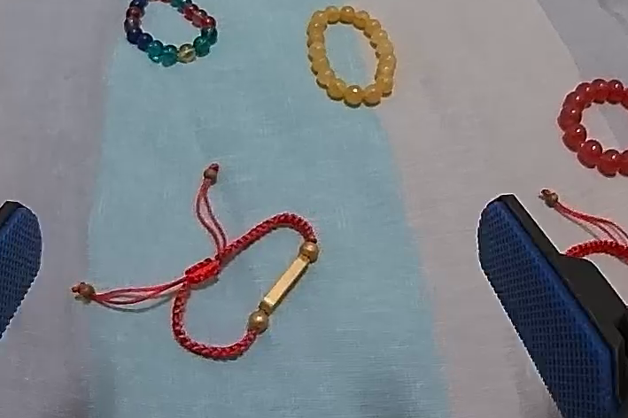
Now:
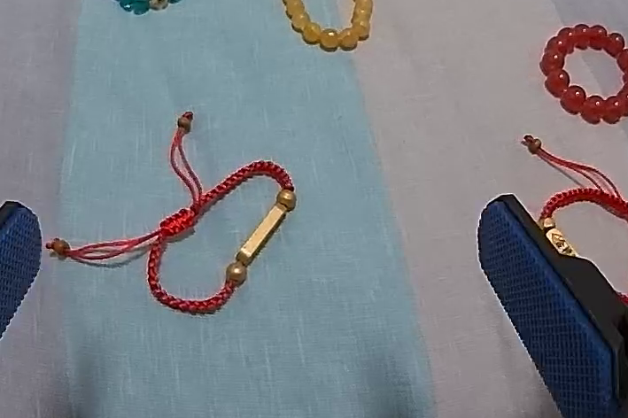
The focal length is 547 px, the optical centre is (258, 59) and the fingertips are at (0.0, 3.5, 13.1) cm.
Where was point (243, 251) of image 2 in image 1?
[265, 300]
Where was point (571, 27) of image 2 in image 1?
[589, 81]
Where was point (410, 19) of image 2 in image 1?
[440, 74]
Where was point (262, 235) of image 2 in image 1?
[285, 285]
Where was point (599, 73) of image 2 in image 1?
[616, 127]
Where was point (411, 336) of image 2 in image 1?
[435, 384]
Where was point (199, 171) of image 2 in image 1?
[225, 222]
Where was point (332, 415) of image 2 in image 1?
out of view
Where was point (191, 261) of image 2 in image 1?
[215, 309]
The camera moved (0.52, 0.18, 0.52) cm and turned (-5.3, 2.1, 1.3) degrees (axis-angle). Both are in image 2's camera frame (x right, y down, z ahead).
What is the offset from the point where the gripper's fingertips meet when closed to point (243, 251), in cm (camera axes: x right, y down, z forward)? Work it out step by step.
In image 1: (265, 300)
Lens distortion: too large to triangulate
Depth ≈ 20.0 cm
Right of the camera ≈ -0.6 cm
Down from the camera ≈ 7.3 cm
From the fingertips = (right, down, depth) - fingertips = (-0.6, 7.3, 20.0) - (0.0, 3.5, 13.1) = (-0.6, 3.8, 6.9) cm
Would closing now pinch that exact spot? no
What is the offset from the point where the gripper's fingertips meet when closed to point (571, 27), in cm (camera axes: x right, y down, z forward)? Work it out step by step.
In image 1: (589, 81)
Lens distortion: too large to triangulate
Depth ≈ 29.5 cm
Right of the camera ≈ 19.2 cm
Down from the camera ≈ -2.0 cm
From the fingertips = (right, down, depth) - fingertips = (19.2, -2.0, 29.5) - (0.0, 3.5, 13.1) = (19.2, -5.5, 16.4) cm
Would closing now pinch that exact spot? no
